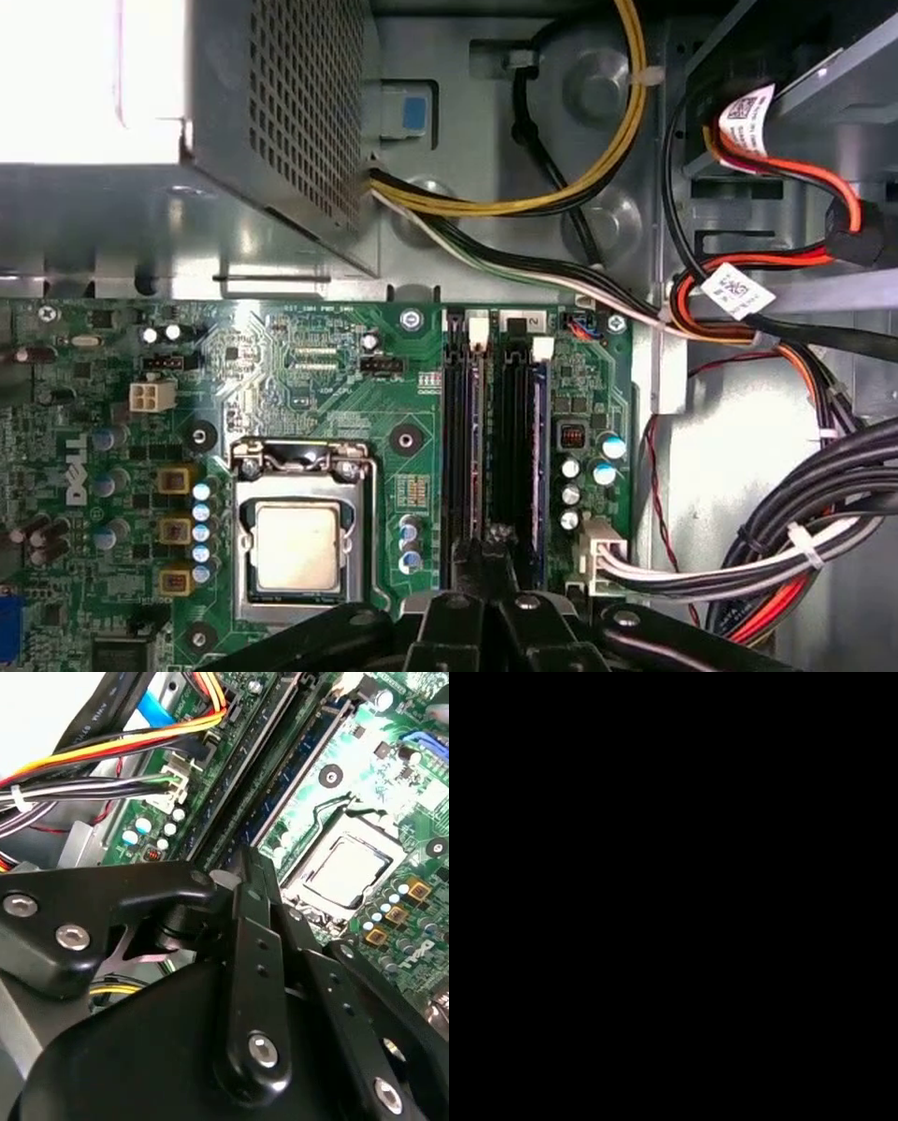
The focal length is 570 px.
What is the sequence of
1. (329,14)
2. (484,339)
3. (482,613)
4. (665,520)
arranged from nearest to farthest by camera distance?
(482,613), (329,14), (484,339), (665,520)

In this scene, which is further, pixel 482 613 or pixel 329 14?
pixel 329 14

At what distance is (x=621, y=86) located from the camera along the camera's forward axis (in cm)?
21.2

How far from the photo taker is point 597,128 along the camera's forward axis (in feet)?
0.694

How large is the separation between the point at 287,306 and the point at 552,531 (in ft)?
0.399

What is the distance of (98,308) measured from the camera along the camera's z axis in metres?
0.205

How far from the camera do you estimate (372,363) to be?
20.2 cm

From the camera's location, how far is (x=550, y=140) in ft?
0.695

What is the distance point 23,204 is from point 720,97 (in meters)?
0.157

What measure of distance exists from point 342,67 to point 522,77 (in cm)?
8.8

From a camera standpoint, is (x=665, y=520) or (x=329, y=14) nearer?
(x=329, y=14)

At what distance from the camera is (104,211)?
0.294ft

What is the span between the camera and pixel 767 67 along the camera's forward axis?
13.8 cm

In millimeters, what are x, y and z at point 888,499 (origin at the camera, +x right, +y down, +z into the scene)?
(111, 41, 142)

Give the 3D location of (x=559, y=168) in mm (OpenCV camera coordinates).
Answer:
(41, -62, 212)

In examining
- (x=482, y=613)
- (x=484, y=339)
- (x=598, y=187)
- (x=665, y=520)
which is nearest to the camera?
(x=482, y=613)

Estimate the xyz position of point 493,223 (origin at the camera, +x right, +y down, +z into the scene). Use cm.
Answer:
(1.6, -4.1, 20.7)

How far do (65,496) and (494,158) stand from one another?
20.2 cm

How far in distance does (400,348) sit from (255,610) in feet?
0.349

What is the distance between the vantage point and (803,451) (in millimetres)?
219

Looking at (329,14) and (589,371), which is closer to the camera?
(329,14)

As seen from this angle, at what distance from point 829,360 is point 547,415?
0.290 ft

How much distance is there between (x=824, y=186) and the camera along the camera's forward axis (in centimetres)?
13.1
